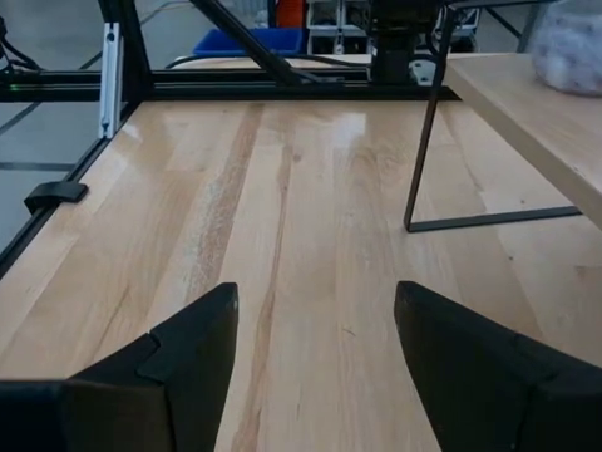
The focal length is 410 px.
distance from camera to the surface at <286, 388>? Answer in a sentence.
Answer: The picture puts the surface at <286, 388> at a depth of 10.0 in.
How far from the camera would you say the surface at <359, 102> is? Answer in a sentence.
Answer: The distance between the lens and the surface at <359, 102> is 22.4 in.
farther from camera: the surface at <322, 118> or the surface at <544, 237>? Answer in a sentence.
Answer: Looking at the surface at <322, 118> and the surface at <544, 237>, the one further back is the surface at <322, 118>.
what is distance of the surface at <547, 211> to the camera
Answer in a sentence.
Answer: From the viewpoint of this photo, the surface at <547, 211> is 15.3 in away.
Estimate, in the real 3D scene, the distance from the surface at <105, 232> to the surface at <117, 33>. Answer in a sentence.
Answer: The Euclidean distance from the surface at <105, 232> to the surface at <117, 33> measures 11.7 in.
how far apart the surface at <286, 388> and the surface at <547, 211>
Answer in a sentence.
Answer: Measured in 3D, the distance from the surface at <286, 388> to the surface at <547, 211> is 11.6 in.
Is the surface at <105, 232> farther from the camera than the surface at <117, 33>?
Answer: No
